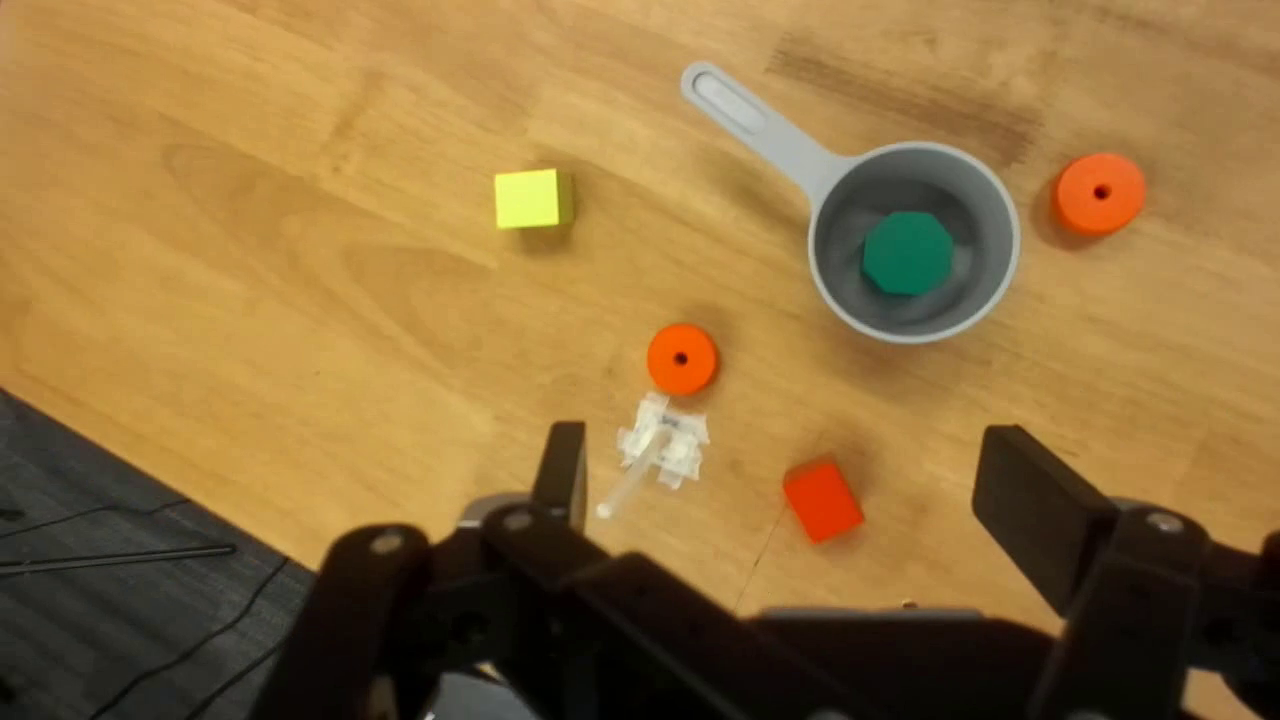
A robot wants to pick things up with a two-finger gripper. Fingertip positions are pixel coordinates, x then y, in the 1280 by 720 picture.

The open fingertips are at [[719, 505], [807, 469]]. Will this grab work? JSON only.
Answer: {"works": false, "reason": "finger_hits_object"}

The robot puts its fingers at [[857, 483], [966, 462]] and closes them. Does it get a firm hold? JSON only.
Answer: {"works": false, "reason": "finger_hits_object"}

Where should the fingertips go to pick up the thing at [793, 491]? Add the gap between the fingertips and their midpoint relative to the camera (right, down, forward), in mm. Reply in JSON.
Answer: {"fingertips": [[777, 511], [866, 470]], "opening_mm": 50, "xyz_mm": [91, 65, 375]}

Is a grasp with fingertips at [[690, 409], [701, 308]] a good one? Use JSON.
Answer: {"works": true}

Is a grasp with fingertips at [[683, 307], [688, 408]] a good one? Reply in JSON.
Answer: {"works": true}

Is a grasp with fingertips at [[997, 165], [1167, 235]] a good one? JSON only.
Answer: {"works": false, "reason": "blocked"}

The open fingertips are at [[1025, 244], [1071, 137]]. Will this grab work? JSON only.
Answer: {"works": false, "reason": "blocked"}

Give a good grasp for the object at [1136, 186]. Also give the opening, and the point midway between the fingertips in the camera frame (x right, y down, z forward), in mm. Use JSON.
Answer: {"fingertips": [[1058, 145], [1112, 253]], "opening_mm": 57, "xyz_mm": [208, -78, 346]}

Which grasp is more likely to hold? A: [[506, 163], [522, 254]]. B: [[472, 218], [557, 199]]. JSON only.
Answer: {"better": "A", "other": "finger_hits_object"}

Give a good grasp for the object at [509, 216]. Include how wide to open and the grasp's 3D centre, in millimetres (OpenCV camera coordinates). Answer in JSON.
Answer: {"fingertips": [[494, 205], [591, 199]], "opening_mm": 56, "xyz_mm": [-56, -88, 401]}

